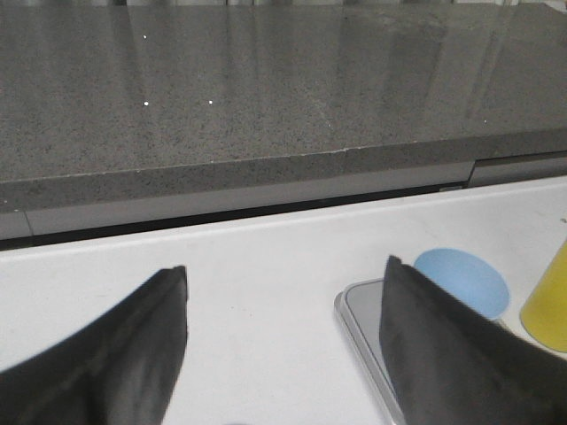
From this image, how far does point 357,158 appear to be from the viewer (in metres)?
0.541

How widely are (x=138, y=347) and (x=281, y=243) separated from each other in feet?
1.465

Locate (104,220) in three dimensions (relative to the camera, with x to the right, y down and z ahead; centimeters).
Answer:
(-20.8, 3.1, 50.5)

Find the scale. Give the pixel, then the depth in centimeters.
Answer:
[359, 310], 41.3 centimeters

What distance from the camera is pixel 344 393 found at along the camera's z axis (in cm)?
38.6

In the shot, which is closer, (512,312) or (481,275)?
(481,275)

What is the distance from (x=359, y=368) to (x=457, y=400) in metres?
0.353

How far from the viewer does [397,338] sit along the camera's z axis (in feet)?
0.339

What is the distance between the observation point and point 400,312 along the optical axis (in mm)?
103

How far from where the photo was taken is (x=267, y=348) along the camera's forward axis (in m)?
0.416

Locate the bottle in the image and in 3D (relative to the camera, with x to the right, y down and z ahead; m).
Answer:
[549,297], at (0.251, 0.098, 0.413)

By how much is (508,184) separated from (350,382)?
42.8 cm

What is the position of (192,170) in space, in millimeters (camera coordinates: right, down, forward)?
(-102, -25, 484)

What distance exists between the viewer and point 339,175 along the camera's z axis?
0.549m

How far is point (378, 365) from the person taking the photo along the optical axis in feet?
1.210

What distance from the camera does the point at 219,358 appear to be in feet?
1.331

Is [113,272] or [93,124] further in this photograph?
[93,124]

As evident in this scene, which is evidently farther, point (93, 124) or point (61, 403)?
point (93, 124)

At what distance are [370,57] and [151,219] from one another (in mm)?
492
